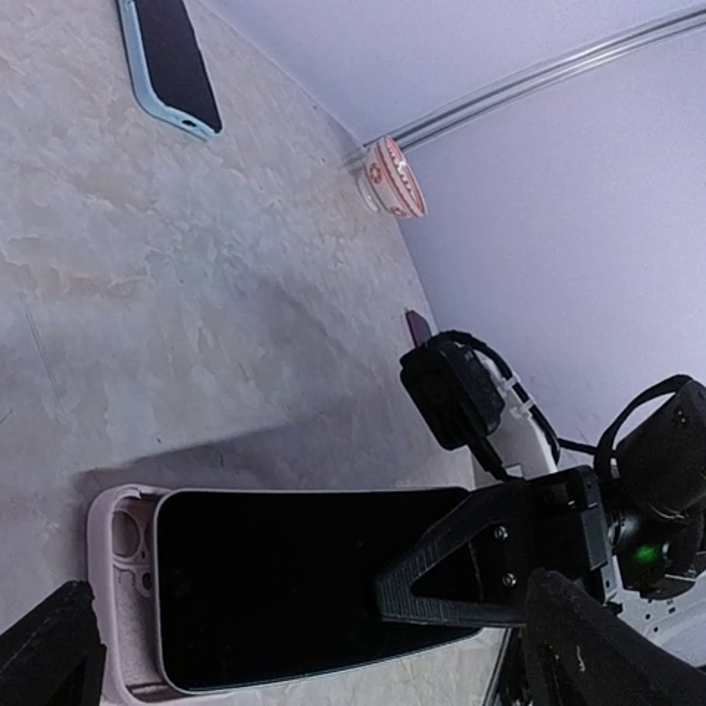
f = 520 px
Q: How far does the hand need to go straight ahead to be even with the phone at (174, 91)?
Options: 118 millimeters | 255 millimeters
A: 255 millimeters
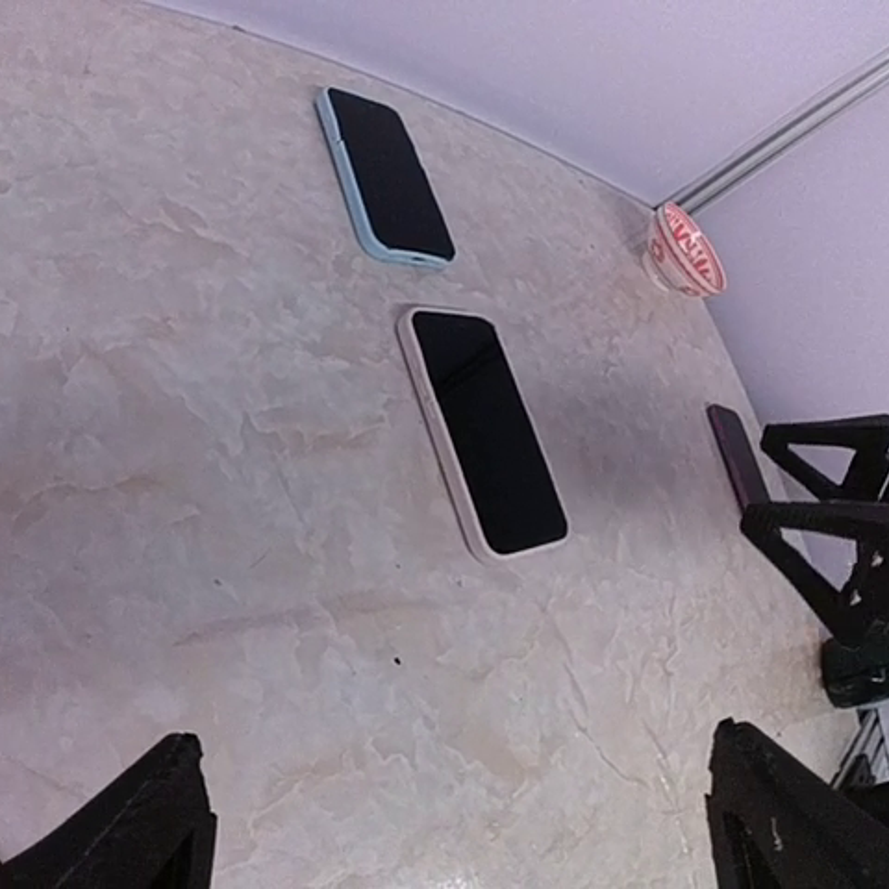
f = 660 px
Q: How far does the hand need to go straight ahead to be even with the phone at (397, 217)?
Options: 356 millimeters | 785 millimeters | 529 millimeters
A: 356 millimeters
